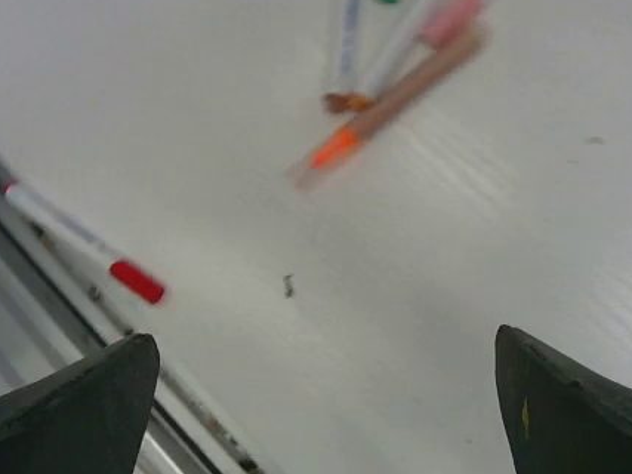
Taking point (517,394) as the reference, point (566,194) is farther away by 134 mm.
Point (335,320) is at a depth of 293 mm.
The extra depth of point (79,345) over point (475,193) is 70 mm.
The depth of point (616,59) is 259 mm.
